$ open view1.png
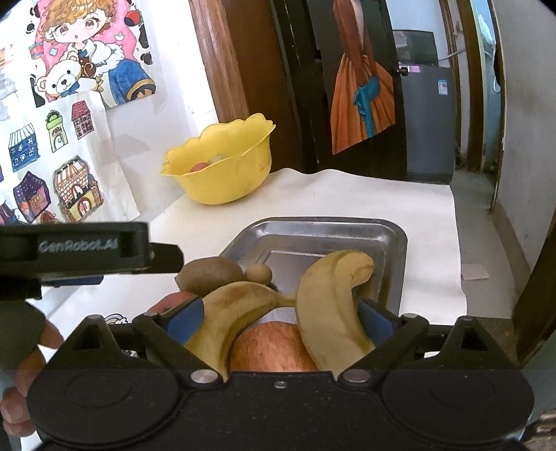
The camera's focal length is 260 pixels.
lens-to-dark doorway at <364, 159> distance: 97.0 cm
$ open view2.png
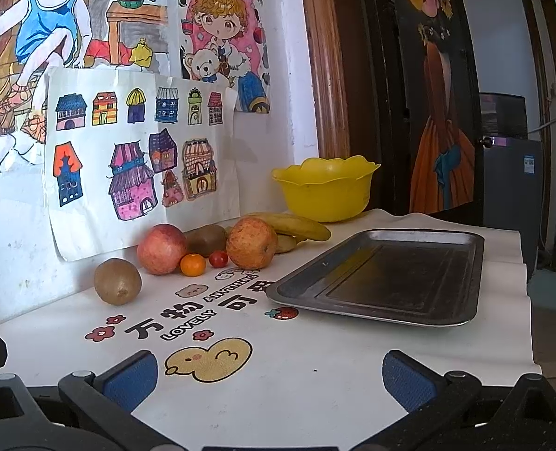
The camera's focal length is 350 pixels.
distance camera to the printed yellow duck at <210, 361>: 24.9 cm
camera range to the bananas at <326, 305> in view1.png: 12.7 cm
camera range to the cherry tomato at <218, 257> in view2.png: 46.5 cm
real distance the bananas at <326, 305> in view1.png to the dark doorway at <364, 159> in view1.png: 96.5 cm
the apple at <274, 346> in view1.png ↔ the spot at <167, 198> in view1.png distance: 45.2 cm
